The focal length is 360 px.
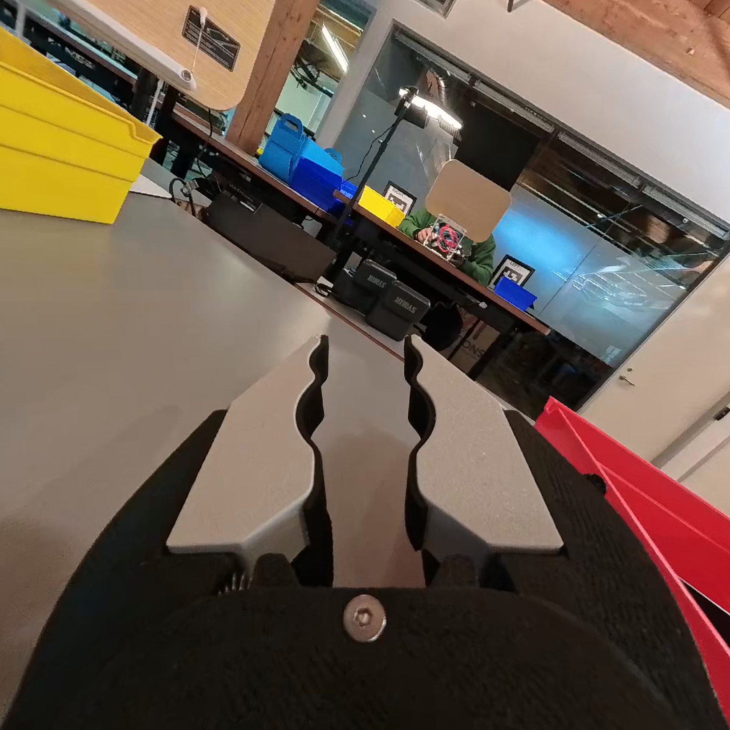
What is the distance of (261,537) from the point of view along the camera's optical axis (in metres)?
0.065

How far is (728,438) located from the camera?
3.472 m

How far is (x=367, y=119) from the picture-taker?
3.752 m

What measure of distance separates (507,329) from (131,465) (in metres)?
1.751

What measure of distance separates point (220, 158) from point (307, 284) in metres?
1.781

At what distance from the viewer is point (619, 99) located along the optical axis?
3093mm

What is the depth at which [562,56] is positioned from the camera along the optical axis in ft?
10.273

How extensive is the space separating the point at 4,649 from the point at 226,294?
0.331 metres

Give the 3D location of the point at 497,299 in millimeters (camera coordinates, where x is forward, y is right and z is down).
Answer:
(1648, 617, -303)

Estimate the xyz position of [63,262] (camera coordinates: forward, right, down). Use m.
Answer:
(0.273, -0.226, -0.077)

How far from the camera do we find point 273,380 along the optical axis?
0.107 meters

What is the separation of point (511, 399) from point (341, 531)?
4191 millimetres

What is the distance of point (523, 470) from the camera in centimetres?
7.6

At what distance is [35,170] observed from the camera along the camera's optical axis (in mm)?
283

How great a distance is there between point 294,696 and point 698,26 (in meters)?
4.646

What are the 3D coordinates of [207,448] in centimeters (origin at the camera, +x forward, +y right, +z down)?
(8.3, -3.6, 1.9)

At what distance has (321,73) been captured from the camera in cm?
377.4

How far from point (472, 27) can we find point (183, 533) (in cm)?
453.0
